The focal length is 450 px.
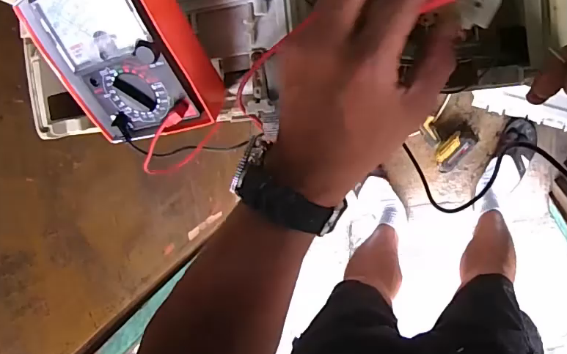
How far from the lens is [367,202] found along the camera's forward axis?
1244mm

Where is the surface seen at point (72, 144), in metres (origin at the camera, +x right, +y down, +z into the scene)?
(-0.351, -0.034, 0.680)

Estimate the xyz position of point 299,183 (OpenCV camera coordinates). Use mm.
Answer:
(9, 4, 265)

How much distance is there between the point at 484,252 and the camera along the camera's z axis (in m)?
0.861

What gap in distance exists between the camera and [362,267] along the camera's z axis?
95.8 centimetres

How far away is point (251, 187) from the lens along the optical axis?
0.919 feet

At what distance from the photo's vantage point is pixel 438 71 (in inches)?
9.72

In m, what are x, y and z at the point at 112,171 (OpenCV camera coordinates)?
(-0.306, 0.003, 0.759)

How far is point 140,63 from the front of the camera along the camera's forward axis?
0.319 meters

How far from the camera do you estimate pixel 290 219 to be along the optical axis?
27.3cm

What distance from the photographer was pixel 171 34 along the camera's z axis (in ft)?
0.986

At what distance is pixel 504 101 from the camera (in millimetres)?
1064
